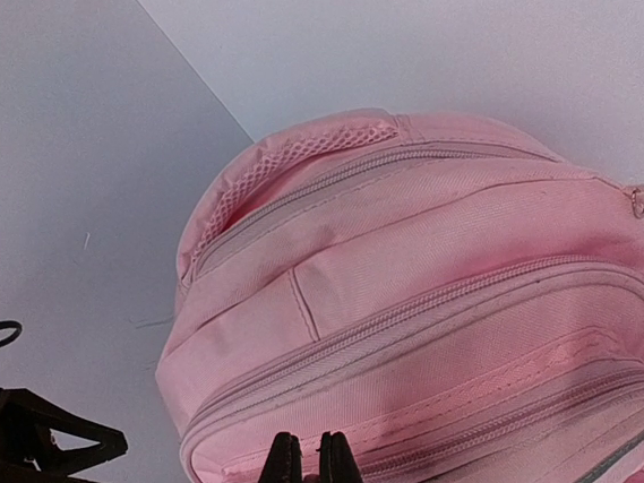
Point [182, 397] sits 17 cm from the camera.
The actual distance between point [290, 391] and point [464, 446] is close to 6 cm.
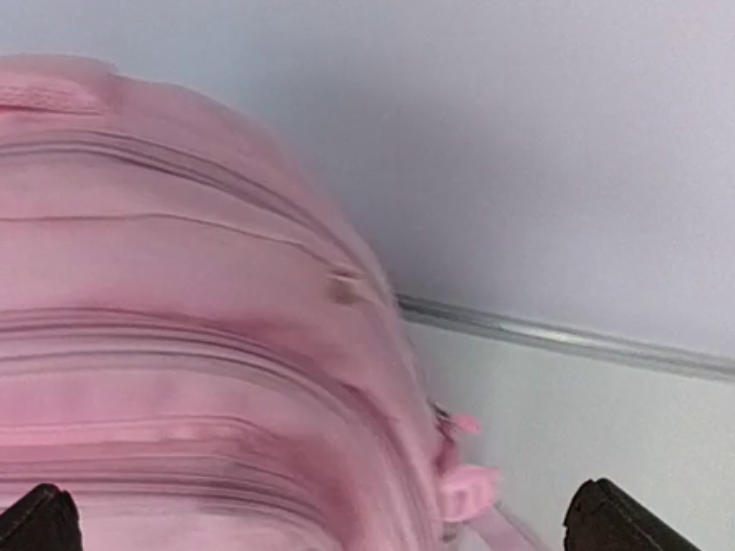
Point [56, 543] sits 8 cm from the camera.
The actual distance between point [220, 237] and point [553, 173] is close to 39 cm.
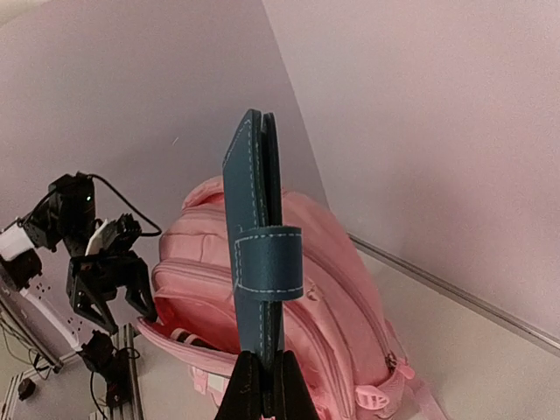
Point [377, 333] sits 29 cm from the camera.
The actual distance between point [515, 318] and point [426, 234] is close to 28 cm.
